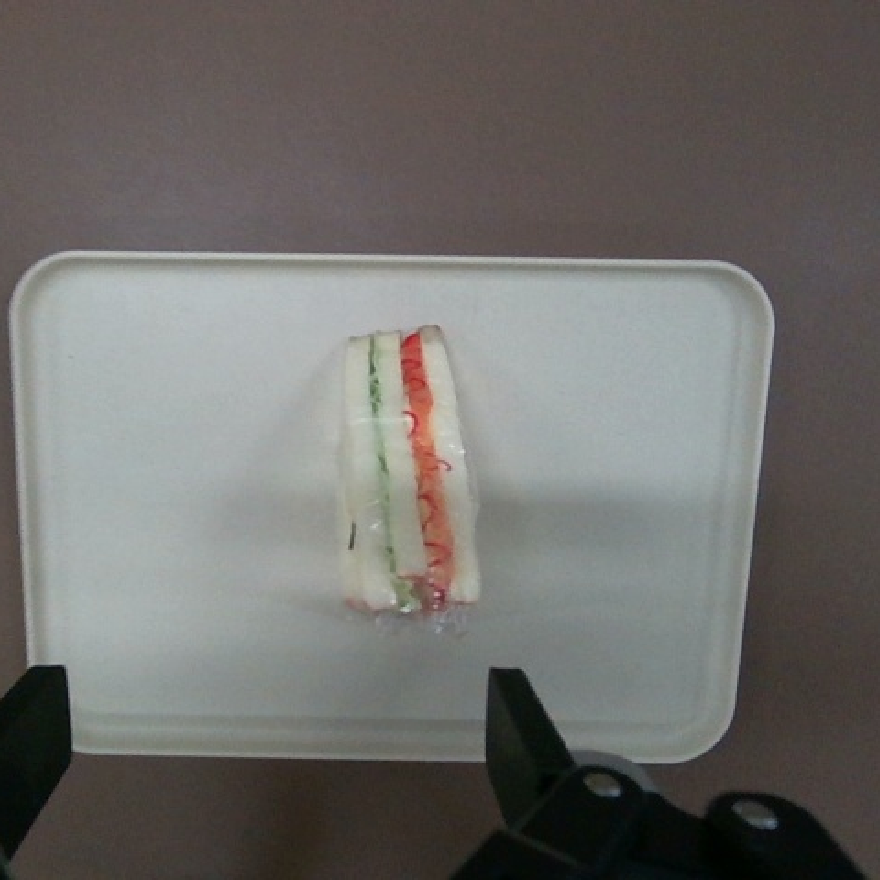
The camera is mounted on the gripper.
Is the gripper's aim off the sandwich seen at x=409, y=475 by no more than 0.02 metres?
nope
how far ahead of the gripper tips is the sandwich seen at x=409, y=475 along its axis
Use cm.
roughly 16.4 centimetres
